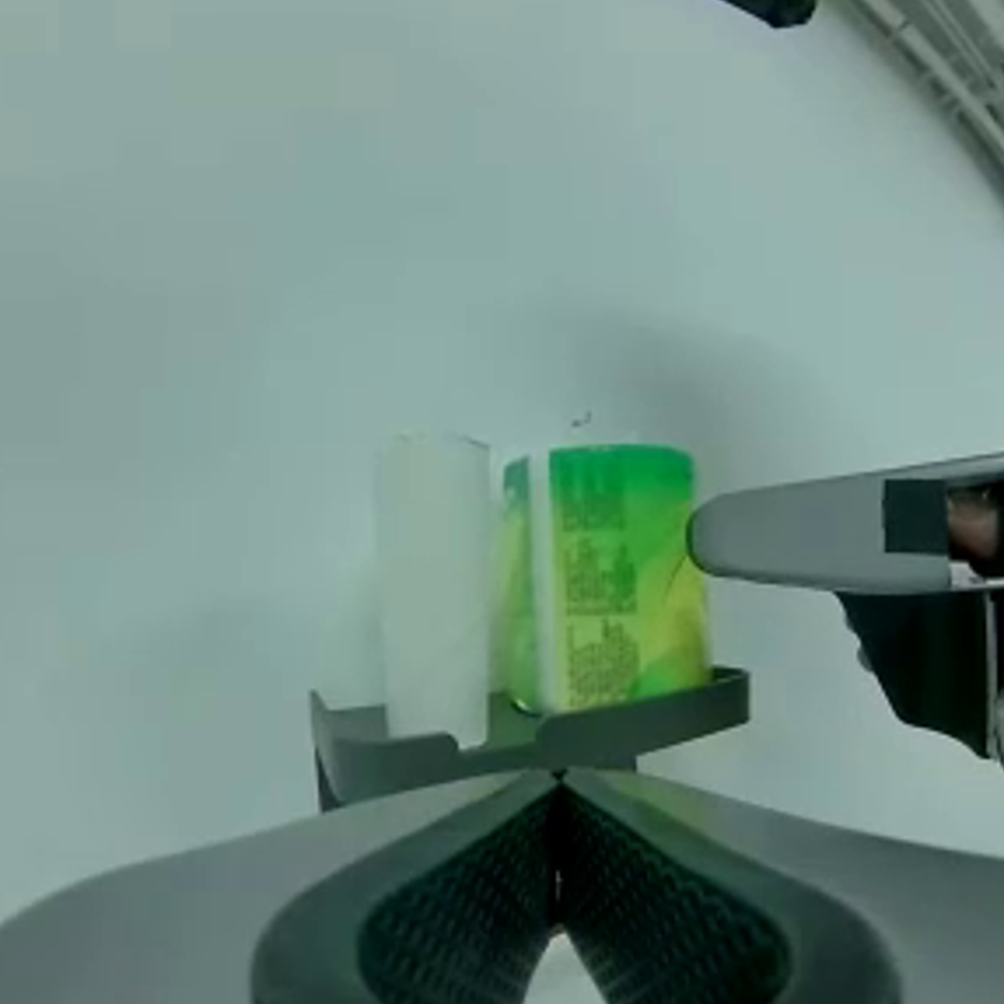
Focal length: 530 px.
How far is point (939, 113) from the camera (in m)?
1.13
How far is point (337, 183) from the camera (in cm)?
25.0
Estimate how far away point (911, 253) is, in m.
0.65
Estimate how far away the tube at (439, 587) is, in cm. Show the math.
True size: about 3.7 cm
Endpoints: (379, 587), (495, 587)
Size in pixels = 495 - 379 = 116 px
Distance from the camera = focal length * true size / size in pixels = 530 * 3.7 / 116 = 16.9 cm
